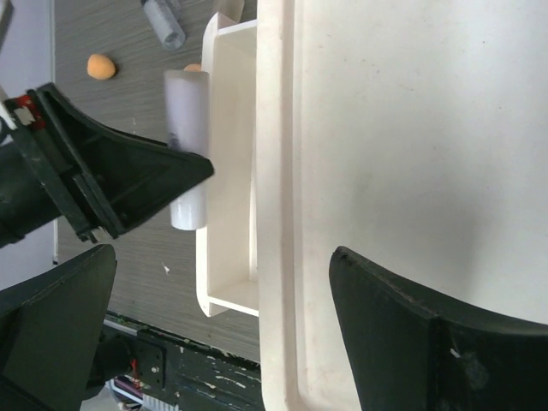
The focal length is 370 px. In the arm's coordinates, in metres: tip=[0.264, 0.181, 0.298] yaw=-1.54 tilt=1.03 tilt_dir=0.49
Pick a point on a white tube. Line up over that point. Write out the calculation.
White tube: at (187, 83)
Going straight down, the gripper lands at: (269, 246)
Offset right in the image ≈ -0.086 m
Offset up in the image ≈ 0.107 m
Image right, in the arm's axes = (cos(yaw), sin(yaw)) = (cos(-1.54), sin(-1.54)) = (0.031, -1.000)
Image up, in the arm's axes = (-sin(yaw), cos(yaw)) = (1.000, 0.031)
Move = offset right · image right + offset up · image up = -0.086 · (0.031, -1.000) + 0.107 · (1.000, 0.031) = (0.104, 0.089) m
Target = tip + move = (0.264, 0.181) + (0.104, 0.089) = (0.368, 0.270) m
Distance to move = √(0.104² + 0.089²) = 0.137 m
Lined up already (within 0.02 m)? 0.137 ≥ 0.02, so no
